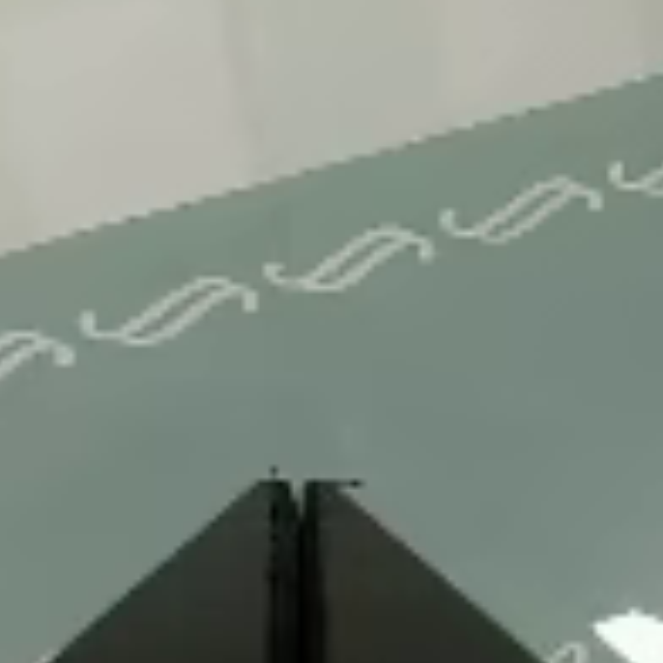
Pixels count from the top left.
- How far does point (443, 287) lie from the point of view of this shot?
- 30.8 cm.
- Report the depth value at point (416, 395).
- 31.1 cm.
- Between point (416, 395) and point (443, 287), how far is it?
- 2.2 cm.
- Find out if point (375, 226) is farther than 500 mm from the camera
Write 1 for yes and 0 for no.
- 0
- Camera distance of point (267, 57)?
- 28.5 cm.
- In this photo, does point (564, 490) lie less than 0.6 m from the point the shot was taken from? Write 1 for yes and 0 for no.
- 1
